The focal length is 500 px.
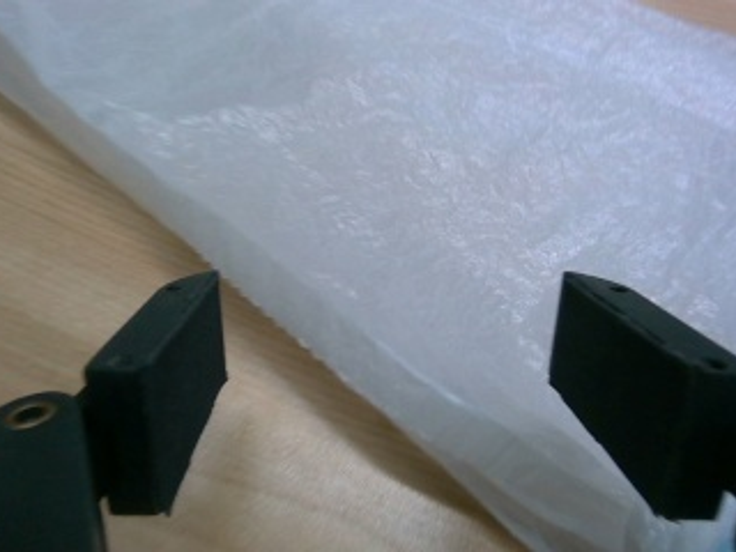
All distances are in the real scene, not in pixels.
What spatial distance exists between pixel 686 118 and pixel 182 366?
0.725ft

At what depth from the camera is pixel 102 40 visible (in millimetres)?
212

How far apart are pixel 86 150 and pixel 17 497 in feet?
0.499

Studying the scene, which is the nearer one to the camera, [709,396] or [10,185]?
[709,396]

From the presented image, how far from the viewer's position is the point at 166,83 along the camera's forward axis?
196 mm

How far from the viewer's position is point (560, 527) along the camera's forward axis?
11.2 cm

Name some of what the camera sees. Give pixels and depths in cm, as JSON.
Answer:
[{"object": "bag", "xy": [500, 196], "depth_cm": 17.4}]

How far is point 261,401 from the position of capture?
0.405 ft

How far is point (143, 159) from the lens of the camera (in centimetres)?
17.0

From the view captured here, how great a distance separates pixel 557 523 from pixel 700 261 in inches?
3.83

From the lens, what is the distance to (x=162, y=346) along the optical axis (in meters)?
0.070

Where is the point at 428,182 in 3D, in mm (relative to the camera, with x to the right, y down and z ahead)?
(21, -32, 175)

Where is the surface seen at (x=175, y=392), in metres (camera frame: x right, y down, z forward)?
(-0.029, 0.017, 0.074)

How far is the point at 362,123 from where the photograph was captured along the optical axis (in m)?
0.192

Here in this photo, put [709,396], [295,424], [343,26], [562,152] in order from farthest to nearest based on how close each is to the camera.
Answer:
[343,26] > [562,152] > [295,424] > [709,396]

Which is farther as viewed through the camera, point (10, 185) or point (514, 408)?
point (10, 185)

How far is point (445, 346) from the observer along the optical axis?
13.7 cm

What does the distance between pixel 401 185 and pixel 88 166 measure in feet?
0.353
